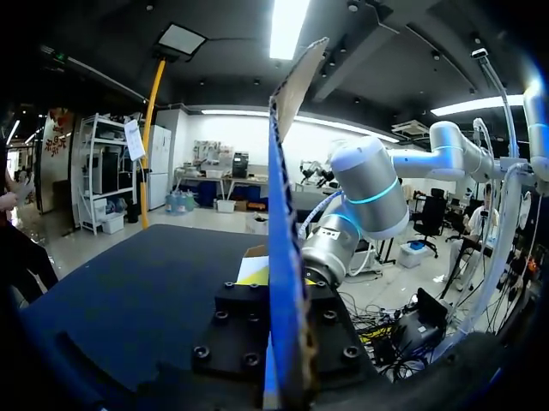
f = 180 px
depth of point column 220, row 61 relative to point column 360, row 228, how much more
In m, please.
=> around 2.66 m
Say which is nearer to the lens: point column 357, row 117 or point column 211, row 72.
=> point column 211, row 72
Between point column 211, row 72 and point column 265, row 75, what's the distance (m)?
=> around 1.36 m
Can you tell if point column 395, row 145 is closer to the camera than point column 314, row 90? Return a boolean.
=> false
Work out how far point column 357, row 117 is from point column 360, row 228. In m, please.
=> around 5.20 m
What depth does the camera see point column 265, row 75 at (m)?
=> around 3.65 m
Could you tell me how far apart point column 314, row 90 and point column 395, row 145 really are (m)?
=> around 3.48 m
